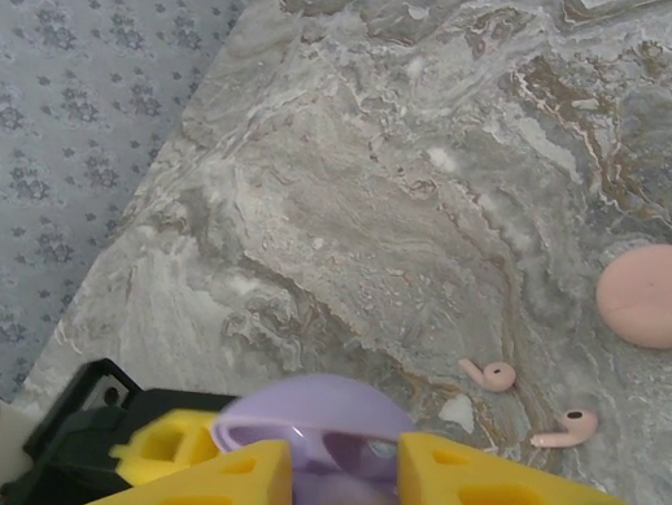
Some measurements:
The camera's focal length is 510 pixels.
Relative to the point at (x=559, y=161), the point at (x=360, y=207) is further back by 8.7 cm.
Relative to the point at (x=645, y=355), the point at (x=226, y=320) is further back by 19.6 cm.
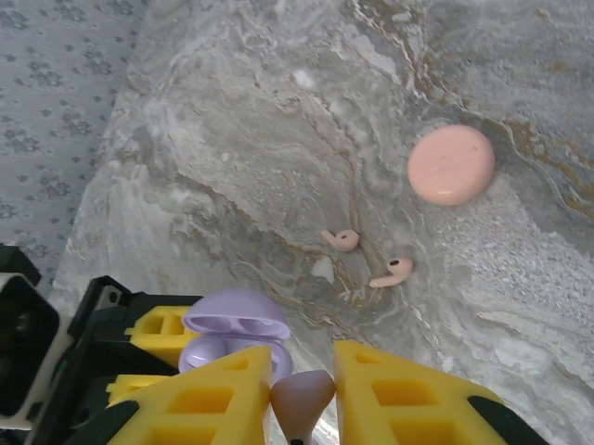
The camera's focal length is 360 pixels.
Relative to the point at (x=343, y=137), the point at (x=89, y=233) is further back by 27.4 cm.
